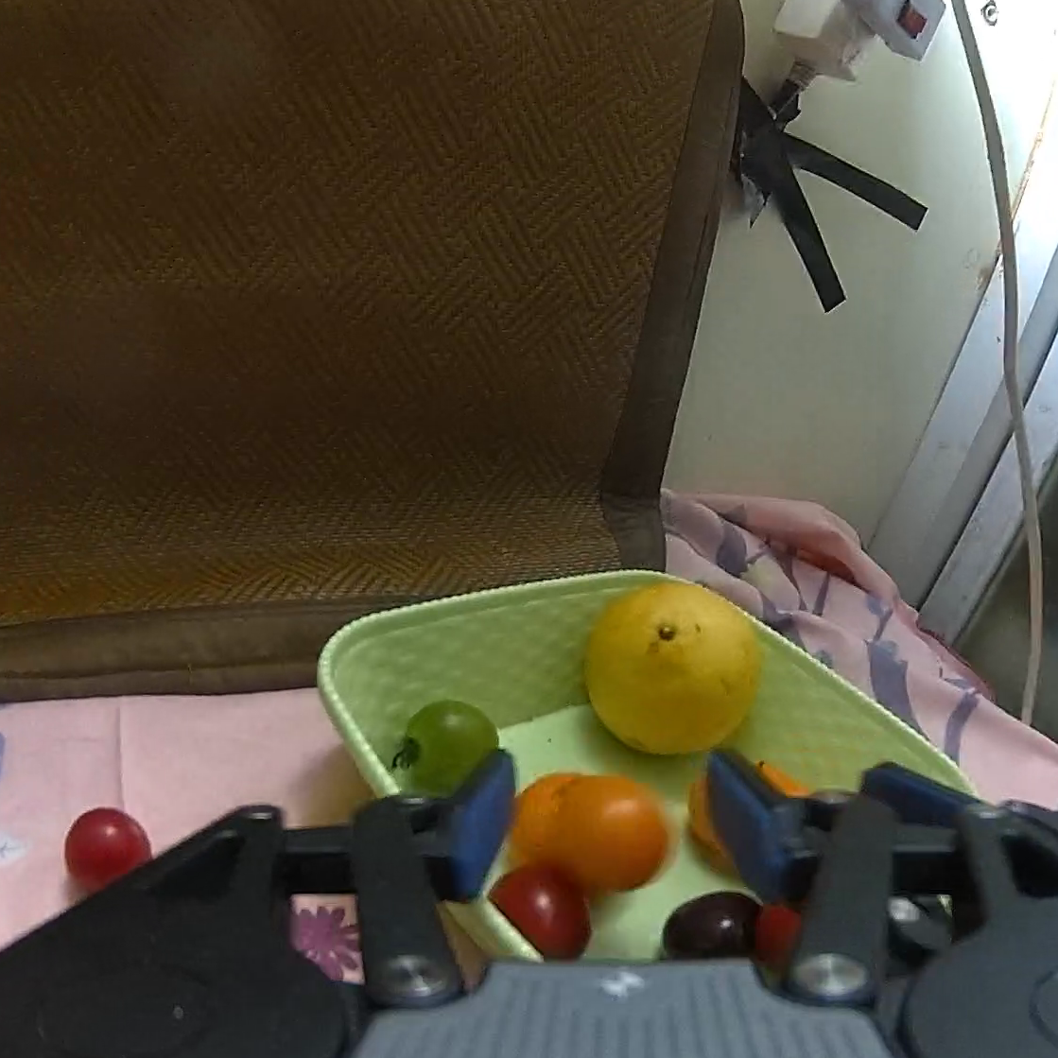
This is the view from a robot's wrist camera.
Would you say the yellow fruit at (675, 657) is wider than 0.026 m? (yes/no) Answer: yes
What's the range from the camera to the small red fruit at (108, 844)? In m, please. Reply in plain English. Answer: It's about 0.136 m away.
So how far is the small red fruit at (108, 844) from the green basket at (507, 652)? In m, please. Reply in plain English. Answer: Roughly 0.151 m in a straight line.
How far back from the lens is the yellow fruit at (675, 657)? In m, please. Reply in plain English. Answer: Roughly 0.234 m.
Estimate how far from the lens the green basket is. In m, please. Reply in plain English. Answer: The camera is 0.250 m from the green basket.
